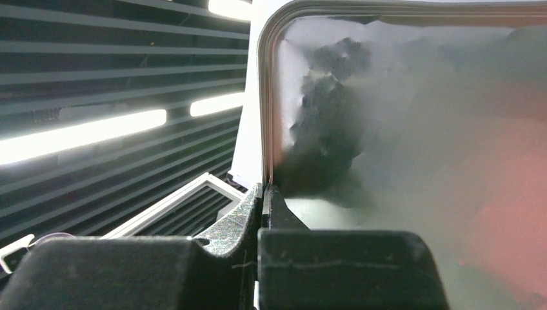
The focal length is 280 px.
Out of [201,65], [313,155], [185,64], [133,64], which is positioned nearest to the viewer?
[313,155]

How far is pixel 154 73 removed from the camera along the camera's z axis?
1.995m

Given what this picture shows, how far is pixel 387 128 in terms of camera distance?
0.145 metres

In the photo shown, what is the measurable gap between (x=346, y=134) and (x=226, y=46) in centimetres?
269.3

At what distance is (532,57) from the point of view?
5.25 inches

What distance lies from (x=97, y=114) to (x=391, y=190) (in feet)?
6.561

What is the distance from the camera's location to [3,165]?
1423 mm

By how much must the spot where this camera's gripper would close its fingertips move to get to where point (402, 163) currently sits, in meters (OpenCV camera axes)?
(0.074, -0.014, 0.003)

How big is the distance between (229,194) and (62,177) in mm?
1331

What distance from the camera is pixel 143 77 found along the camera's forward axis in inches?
76.10

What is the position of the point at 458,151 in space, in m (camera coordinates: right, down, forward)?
(0.099, -0.001, 0.152)

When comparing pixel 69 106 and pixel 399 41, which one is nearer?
pixel 399 41

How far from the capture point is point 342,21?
4.90 inches

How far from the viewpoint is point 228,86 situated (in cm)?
284.8

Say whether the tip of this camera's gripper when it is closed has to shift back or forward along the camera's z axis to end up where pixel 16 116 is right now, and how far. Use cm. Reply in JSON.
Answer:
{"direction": "forward", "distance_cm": 122.3}

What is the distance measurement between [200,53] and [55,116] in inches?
46.55

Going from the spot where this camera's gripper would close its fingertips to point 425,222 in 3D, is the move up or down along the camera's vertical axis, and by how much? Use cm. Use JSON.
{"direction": "down", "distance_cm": 2.2}

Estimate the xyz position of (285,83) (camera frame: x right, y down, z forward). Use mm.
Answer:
(3, -33, 133)

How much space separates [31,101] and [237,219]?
1.822 meters

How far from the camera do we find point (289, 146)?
0.469ft

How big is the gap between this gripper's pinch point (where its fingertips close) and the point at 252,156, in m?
0.921

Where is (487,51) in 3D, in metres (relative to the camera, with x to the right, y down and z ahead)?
(0.100, -0.049, 0.133)

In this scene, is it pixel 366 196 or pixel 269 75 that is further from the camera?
pixel 366 196

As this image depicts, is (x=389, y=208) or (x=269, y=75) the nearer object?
(x=269, y=75)

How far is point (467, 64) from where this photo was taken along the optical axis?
13.5 centimetres

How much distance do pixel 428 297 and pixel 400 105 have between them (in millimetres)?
127

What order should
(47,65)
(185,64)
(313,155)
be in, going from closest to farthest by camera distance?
(313,155) → (47,65) → (185,64)
